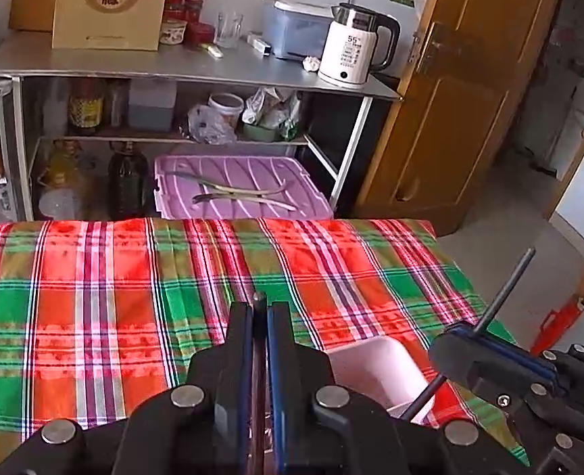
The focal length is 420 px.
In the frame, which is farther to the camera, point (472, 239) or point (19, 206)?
point (472, 239)

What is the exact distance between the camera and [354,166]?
1403 millimetres

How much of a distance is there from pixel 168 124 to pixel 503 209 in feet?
7.188

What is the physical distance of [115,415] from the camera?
1.016 feet

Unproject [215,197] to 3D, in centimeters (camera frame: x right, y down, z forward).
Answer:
(-22.9, -11.8, 123.7)

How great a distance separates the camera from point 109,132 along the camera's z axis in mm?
1250

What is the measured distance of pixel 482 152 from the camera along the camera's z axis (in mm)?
1722

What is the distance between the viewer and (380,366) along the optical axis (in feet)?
0.945

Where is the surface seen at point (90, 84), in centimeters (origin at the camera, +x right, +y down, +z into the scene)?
(-63.4, -47.7, 114.2)

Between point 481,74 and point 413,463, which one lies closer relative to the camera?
point 413,463

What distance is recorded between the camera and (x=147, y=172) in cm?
141.2

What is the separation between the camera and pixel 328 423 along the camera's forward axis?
0.076 meters

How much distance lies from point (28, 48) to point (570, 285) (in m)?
2.741

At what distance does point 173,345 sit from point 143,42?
94.7 cm

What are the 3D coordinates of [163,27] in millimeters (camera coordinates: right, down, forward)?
(-377, -624, 1086)

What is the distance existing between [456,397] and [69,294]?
0.435 meters

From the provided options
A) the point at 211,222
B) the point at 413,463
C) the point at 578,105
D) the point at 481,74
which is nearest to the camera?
the point at 413,463

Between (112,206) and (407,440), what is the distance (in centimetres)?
153.8

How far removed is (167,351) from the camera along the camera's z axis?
379 mm

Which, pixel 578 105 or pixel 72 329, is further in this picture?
pixel 578 105

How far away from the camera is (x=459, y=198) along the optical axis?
1.863 meters

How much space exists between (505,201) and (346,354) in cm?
279.0

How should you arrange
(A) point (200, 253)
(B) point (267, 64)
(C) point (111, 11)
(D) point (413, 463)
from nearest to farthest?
(D) point (413, 463)
(A) point (200, 253)
(C) point (111, 11)
(B) point (267, 64)
